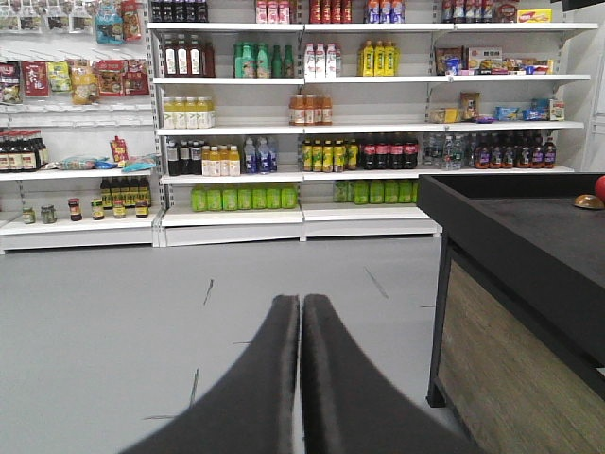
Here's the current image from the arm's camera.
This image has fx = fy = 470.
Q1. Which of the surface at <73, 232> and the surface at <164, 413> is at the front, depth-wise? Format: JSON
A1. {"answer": "surface at <164, 413>"}

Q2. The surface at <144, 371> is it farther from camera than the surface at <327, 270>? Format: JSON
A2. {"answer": false}

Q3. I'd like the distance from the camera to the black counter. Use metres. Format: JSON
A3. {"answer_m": 0.84}

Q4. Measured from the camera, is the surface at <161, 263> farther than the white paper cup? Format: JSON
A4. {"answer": null}

